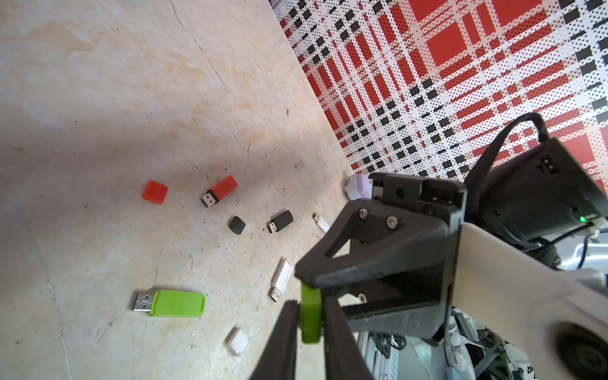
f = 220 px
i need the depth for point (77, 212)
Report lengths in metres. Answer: about 0.174 metres
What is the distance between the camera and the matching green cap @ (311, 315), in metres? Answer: about 0.092 metres
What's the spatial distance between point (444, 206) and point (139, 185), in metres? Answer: about 0.249 metres
